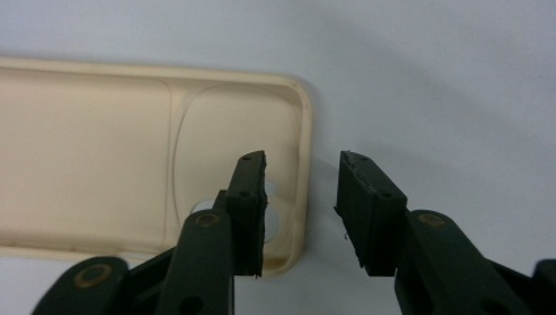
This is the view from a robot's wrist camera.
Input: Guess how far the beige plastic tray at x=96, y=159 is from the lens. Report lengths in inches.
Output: Depth: 4.8in.
